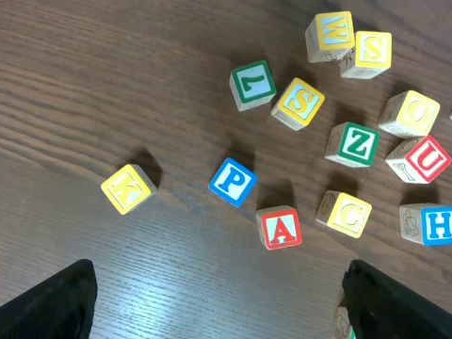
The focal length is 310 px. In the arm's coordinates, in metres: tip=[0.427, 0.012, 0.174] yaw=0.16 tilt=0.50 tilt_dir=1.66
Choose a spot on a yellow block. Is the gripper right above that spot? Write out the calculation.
Yellow block: pixel (350, 213)
Going straight down, the gripper lands at: (207, 216)
Offset right in the image ≈ 0.116 m
Offset up in the image ≈ 0.007 m
Image right, in the arm's axes = (cos(yaw), sin(yaw)) = (cos(0.16), sin(0.16)) = (0.987, 0.159)
Image up, in the arm's axes = (-sin(yaw), cos(yaw)) = (-0.159, 0.987)
Move = offset right * image right + offset up * image up = 0.116 * (0.987, 0.159) + 0.007 * (-0.159, 0.987) = (0.113, 0.025) m
Target = tip + move = (0.427, 0.012) + (0.113, 0.025) = (0.540, 0.037) m
Length of the move = sqrt(0.113^2 + 0.025^2) = 0.116 m
Lined up (within 0.02 m)? 0.116 >= 0.02, so no
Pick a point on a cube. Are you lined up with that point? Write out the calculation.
Cube: pixel (128, 187)
Going straight down, the gripper lands at: (207, 216)
Offset right in the image ≈ -0.064 m
Offset up in the image ≈ 0.025 m
Image right, in the arm's axes = (cos(yaw), sin(yaw)) = (cos(0.16), sin(0.16)) = (0.987, 0.159)
Image up, in the arm's axes = (-sin(yaw), cos(yaw)) = (-0.159, 0.987)
Move = offset right * image right + offset up * image up = -0.064 * (0.987, 0.159) + 0.025 * (-0.159, 0.987) = (-0.067, 0.014) m
Target = tip + move = (0.427, 0.012) + (-0.067, 0.014) = (0.360, 0.026) m
Length of the move = sqrt((-0.067)^2 + 0.014^2) = 0.068 m
Lined up (within 0.02 m)? 0.068 >= 0.02, so no
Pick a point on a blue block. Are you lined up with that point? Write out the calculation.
Blue block: pixel (438, 217)
Going straight down, the gripper lands at: (207, 216)
Offset right in the image ≈ 0.189 m
Offset up in the image ≈ 0.004 m
Image right, in the arm's axes = (cos(yaw), sin(yaw)) = (cos(0.16), sin(0.16)) = (0.987, 0.159)
Image up, in the arm's axes = (-sin(yaw), cos(yaw)) = (-0.159, 0.987)
Move = offset right * image right + offset up * image up = 0.189 * (0.987, 0.159) + 0.004 * (-0.159, 0.987) = (0.186, 0.034) m
Target = tip + move = (0.427, 0.012) + (0.186, 0.034) = (0.613, 0.046) m
Length of the move = sqrt(0.186^2 + 0.034^2) = 0.189 m
Lined up (within 0.02 m)? 0.189 >= 0.02, so no
